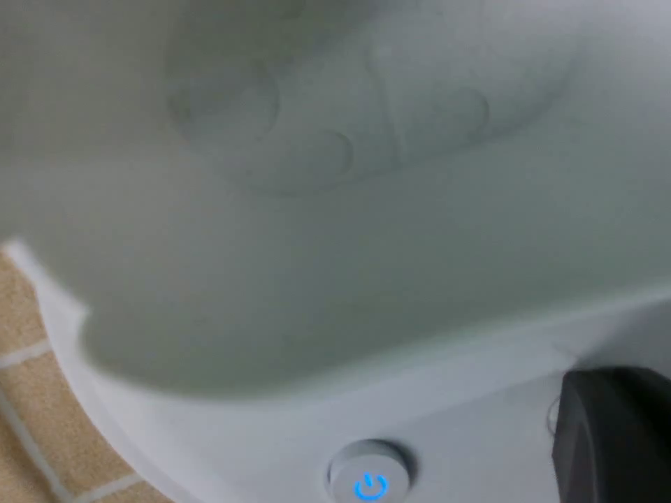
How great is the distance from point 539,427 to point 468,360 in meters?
0.021

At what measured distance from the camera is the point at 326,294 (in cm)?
6.6

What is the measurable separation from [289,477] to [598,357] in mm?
64

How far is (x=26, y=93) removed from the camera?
0.175 feet

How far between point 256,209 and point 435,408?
2.16 inches

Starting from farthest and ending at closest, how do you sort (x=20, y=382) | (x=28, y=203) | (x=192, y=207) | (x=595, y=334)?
(x=20, y=382) → (x=595, y=334) → (x=192, y=207) → (x=28, y=203)

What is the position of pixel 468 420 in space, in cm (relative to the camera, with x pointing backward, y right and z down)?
(-12.1, 2.6, 3.3)

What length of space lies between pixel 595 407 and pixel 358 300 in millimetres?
56

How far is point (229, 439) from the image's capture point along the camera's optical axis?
0.119 m

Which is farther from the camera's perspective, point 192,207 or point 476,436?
point 476,436

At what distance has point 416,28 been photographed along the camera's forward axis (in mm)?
95

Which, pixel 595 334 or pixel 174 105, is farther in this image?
pixel 595 334

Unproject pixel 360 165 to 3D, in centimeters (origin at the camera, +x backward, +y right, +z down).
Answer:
(-10.1, 0.4, -1.4)

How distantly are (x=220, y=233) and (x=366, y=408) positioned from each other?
0.181 ft

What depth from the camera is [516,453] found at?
12.5 cm

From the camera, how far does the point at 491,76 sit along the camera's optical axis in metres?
0.097

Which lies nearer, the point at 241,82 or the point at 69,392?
the point at 241,82

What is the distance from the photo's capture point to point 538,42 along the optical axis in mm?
96

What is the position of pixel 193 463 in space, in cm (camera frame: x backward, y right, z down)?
(-12.2, -2.7, 4.0)

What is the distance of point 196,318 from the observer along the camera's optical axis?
0.194 feet

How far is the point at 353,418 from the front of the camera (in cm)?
11.9

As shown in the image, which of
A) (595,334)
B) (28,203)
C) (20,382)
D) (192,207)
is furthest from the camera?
(20,382)

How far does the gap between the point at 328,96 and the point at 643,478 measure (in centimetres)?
7.1
